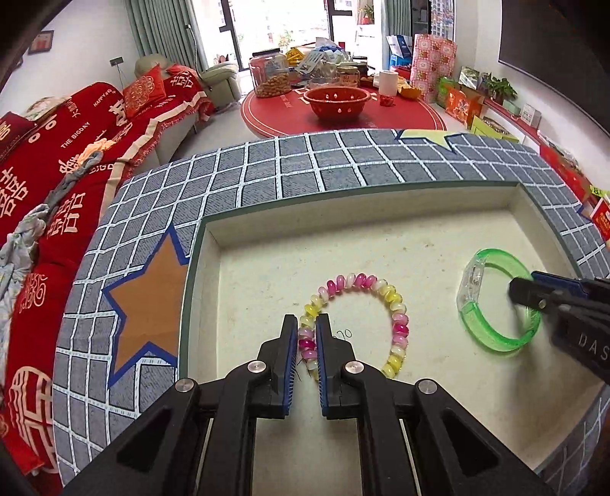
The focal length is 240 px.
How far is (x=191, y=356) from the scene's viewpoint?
0.106 m

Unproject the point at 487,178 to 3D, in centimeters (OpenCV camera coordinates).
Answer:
(21.3, -9.8, 20.5)

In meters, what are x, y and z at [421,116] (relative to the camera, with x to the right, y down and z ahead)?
(0.355, -0.451, 0.569)

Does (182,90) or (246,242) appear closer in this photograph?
(246,242)

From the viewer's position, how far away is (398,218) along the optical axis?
0.168m

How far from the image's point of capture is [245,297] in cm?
15.0

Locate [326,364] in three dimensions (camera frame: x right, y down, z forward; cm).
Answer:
(0.7, 3.8, 8.1)

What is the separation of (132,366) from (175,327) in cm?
5.2

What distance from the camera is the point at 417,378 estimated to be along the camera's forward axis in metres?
0.108

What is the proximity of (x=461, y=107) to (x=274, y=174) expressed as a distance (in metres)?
2.168

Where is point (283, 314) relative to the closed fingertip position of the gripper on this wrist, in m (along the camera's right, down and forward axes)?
(-0.015, -0.002, 0.010)

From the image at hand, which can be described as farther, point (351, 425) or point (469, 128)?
point (469, 128)

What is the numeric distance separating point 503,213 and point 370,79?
3.155ft

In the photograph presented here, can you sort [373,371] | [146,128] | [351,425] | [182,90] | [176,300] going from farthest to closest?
[182,90]
[146,128]
[176,300]
[351,425]
[373,371]

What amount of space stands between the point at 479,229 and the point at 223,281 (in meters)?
0.212

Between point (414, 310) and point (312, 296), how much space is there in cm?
6.3

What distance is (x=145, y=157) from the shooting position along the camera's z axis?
83.9cm

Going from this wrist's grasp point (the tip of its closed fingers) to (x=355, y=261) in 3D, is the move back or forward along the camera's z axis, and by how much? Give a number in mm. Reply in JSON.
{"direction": "forward", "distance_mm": 25}

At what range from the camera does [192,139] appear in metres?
1.613

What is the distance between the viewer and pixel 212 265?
0.510 ft

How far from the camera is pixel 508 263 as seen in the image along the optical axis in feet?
0.432

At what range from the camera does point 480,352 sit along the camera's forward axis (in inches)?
4.28

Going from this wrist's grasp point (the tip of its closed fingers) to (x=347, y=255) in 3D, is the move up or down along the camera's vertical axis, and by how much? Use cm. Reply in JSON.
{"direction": "up", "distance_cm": 3.8}

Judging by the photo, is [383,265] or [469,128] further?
[469,128]

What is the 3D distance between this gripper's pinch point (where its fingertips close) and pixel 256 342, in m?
0.033

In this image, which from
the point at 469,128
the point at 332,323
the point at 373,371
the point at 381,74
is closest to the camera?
the point at 373,371

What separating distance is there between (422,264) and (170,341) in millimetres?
184
